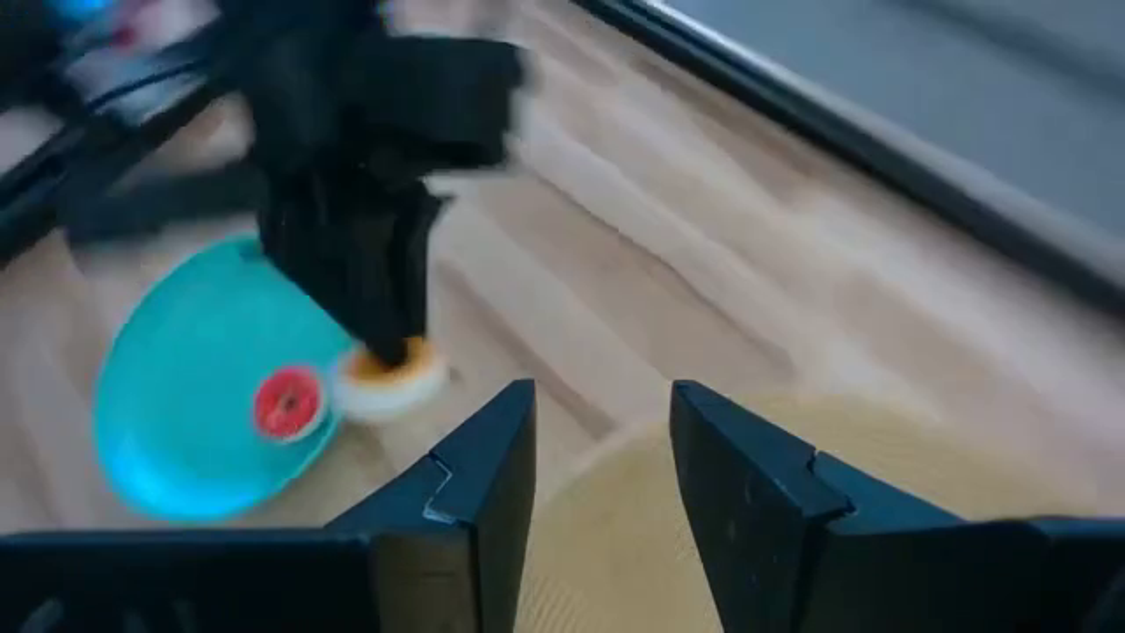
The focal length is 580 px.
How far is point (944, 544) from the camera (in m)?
0.043
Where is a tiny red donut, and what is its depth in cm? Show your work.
Location: (290, 392)
Edge pixels: (289, 368), (289, 440)
Size in the image = 440 - 368 = 72 px
Physical size: about 4.7 cm
Distance = focal length * physical size / size in the image = 580 * 4.7 / 72 = 37.9 cm
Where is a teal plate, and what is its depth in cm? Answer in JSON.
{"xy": [224, 324], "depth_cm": 41.5}
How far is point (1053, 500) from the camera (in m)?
0.274
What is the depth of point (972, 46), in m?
0.381
